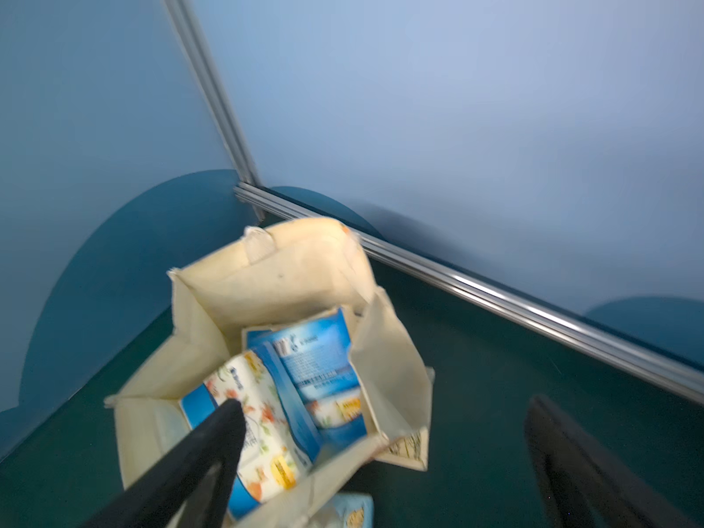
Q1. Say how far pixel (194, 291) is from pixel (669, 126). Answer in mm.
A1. ~546 millimetres

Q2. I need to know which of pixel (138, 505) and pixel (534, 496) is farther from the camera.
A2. pixel (534, 496)

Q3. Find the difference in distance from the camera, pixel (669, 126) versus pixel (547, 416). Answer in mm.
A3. ~195 millimetres

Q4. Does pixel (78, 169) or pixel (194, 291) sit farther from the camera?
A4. pixel (78, 169)

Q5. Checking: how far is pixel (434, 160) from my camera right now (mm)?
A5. ~454 millimetres

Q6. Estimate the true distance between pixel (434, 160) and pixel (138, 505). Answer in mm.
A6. ~468 millimetres

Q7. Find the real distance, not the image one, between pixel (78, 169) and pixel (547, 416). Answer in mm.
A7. ~677 millimetres

